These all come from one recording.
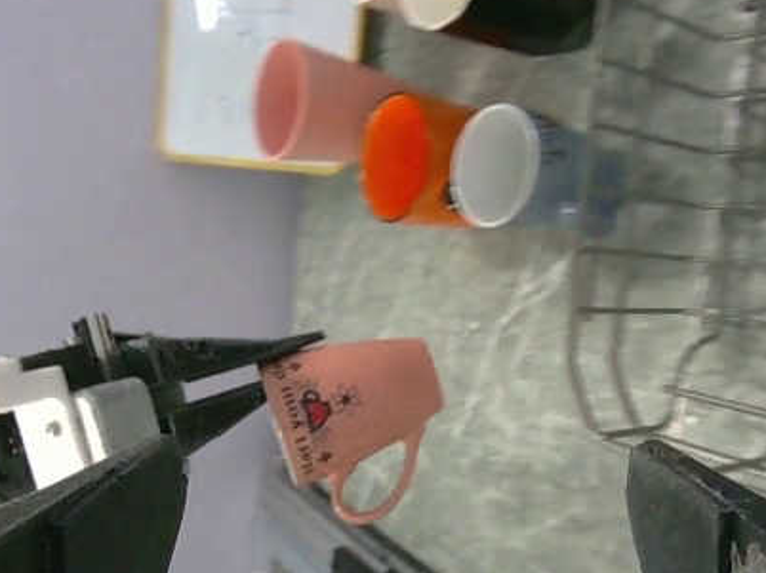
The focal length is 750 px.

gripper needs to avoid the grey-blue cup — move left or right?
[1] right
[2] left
[2]
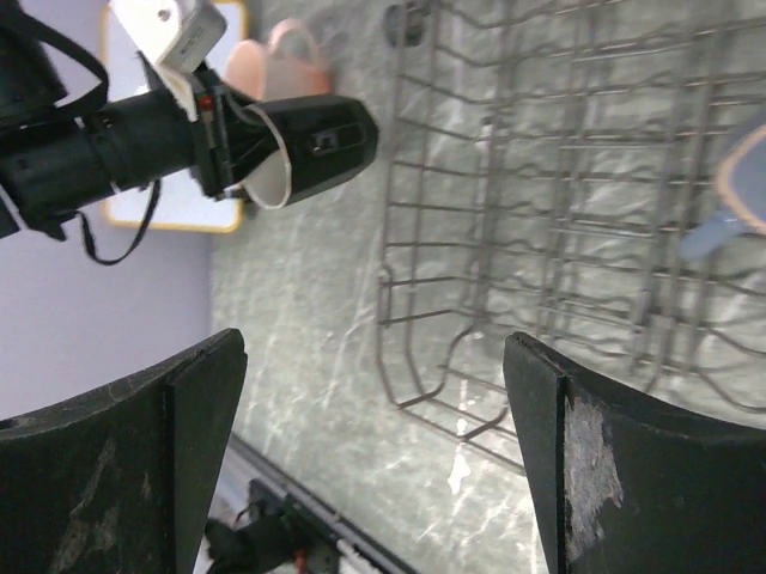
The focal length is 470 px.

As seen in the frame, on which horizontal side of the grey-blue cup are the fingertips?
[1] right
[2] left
[2]
